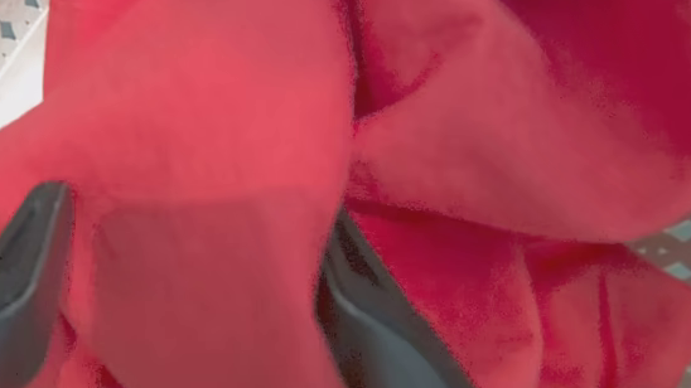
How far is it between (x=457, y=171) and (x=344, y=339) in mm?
40

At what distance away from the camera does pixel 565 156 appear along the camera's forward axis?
116 mm

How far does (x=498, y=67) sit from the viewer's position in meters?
0.11

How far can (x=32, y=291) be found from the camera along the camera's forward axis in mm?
75

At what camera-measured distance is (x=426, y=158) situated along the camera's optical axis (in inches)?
4.43

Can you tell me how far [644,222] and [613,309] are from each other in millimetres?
44

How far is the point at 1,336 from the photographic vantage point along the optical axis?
69 mm

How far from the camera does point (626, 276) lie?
0.16 m

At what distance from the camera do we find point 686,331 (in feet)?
0.52

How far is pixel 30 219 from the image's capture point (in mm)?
84

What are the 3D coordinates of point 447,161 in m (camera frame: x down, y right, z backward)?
(-0.006, 0.016, -0.113)

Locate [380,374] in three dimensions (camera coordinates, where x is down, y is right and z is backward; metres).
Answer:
(0.022, 0.004, -0.079)

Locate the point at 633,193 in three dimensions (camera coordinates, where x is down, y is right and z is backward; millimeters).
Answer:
(0, 46, -118)

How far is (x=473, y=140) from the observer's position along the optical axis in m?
0.11
